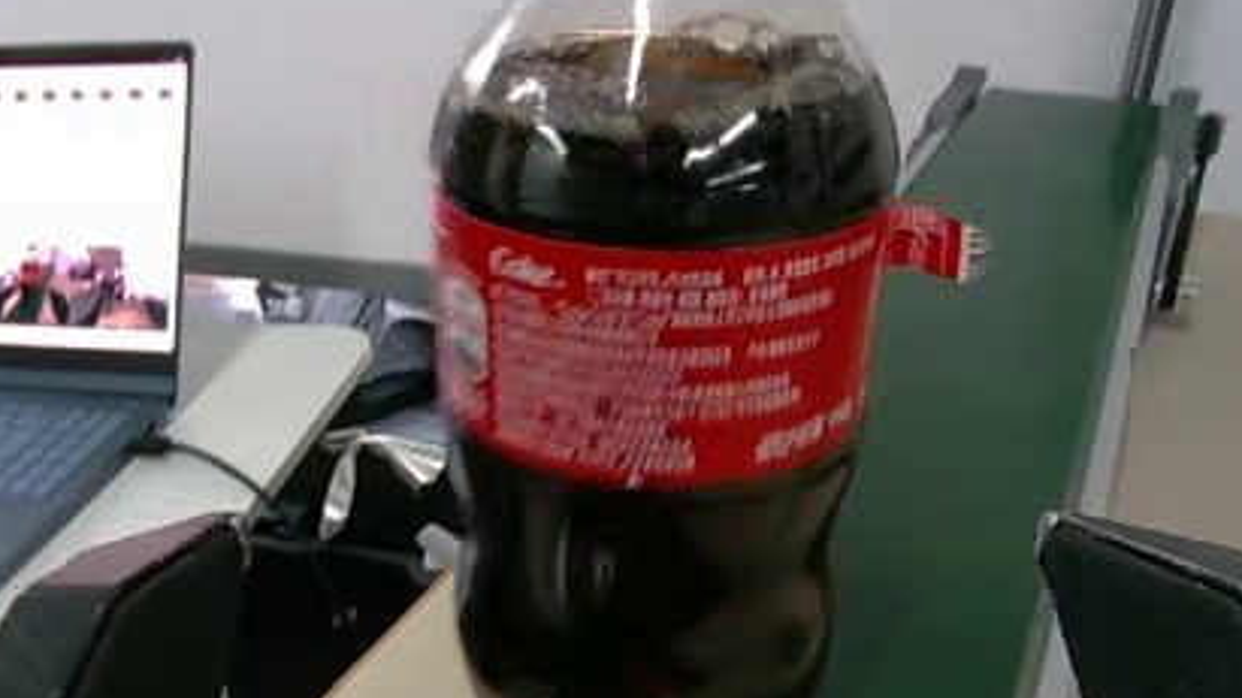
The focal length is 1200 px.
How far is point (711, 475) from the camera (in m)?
0.165
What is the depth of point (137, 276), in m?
0.819
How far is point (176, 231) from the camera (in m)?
0.811
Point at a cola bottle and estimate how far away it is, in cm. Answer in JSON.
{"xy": [666, 146], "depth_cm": 14.9}
